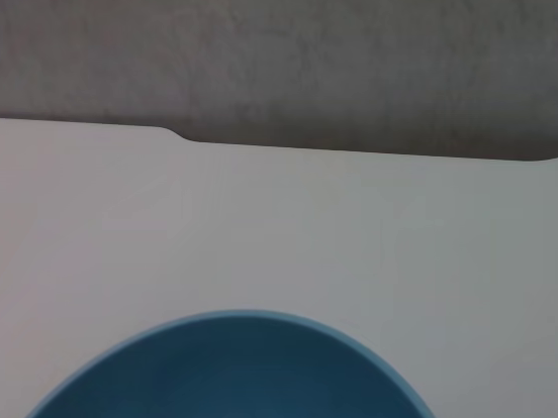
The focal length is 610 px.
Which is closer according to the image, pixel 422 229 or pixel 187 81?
pixel 422 229

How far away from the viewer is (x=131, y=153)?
0.573 metres

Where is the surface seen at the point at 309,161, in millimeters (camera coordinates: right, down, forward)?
(26, -41, 516)

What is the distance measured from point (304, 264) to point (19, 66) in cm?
42.5

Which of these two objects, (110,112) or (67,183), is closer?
(67,183)

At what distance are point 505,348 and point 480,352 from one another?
0.014m

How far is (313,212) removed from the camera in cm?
45.6

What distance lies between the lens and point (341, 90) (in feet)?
1.737

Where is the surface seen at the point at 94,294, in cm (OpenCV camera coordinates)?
(-12.4, 5.7, 41.9)

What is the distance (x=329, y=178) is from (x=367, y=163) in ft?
0.118

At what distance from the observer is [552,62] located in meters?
0.452

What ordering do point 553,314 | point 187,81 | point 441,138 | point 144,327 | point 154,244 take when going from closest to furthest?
1. point 553,314
2. point 144,327
3. point 154,244
4. point 441,138
5. point 187,81

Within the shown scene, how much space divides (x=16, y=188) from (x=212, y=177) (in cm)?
17.7

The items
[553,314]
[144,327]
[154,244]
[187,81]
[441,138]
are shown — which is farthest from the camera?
[187,81]

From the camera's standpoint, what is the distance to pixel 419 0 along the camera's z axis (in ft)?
1.520

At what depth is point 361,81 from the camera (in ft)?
1.698

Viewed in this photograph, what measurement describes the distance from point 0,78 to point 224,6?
29.8cm

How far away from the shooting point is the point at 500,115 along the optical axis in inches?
19.24

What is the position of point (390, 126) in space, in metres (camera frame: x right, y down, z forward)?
(0.097, -0.072, 0.530)

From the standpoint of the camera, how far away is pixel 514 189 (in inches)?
17.36

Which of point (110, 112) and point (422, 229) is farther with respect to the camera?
point (110, 112)

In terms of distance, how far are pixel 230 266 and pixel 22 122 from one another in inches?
14.34

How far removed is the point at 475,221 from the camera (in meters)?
0.420
